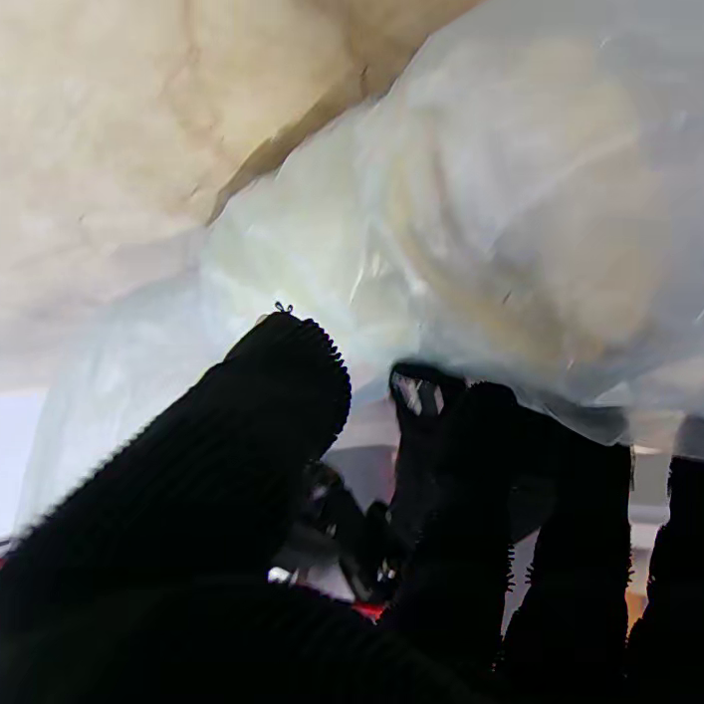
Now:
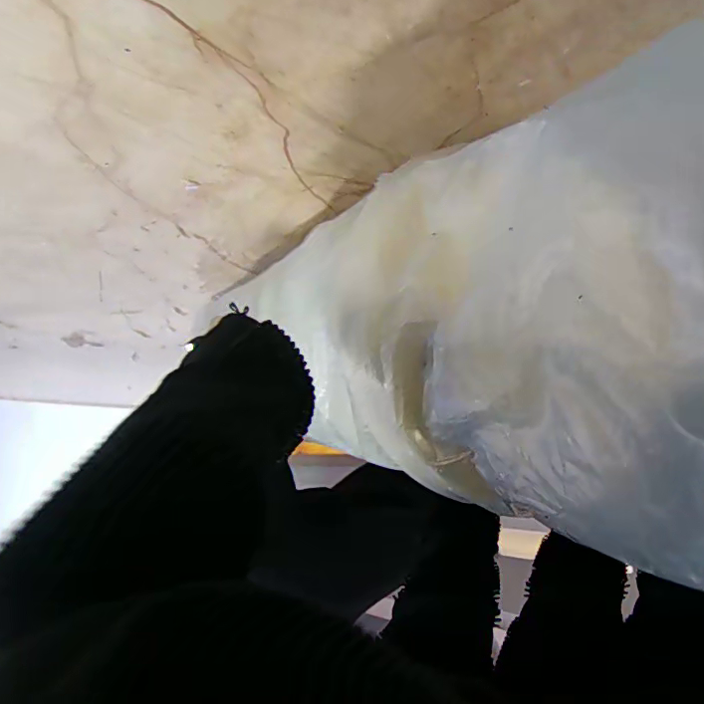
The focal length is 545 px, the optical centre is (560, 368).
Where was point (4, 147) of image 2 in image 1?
[116, 126]
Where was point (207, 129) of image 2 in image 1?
[294, 76]
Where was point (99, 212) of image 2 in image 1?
[192, 176]
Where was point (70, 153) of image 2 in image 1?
[173, 121]
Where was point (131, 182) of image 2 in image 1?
[223, 140]
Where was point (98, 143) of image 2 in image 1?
[198, 107]
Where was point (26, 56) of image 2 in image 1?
[146, 33]
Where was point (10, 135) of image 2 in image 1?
[123, 113]
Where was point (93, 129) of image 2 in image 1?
[195, 94]
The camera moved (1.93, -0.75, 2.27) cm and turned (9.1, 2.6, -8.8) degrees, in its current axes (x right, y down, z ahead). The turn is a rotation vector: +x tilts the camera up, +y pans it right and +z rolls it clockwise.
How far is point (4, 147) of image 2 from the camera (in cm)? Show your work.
In image 1: (116, 126)
Lens distortion: too large to triangulate
Depth ≈ 14.1 cm
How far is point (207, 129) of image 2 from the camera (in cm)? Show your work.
In image 1: (294, 76)
Lens distortion: small
With the camera's turn undone = (294, 76) rotated by (-9.1, -2.6, 8.8) degrees = (323, 139)
Shift in x = 323 - 207 = 116 px
Pixels from centre = 323 - 560 = -237 px
Depth = (focal length · move right - pixels from centre · move ahead) / shift = (545 · 1.93 - (-237) · 2.27) / 116 = (1051.85 - (-537.99)) / 116 = 1589.84 / 116 = 13.7 cm
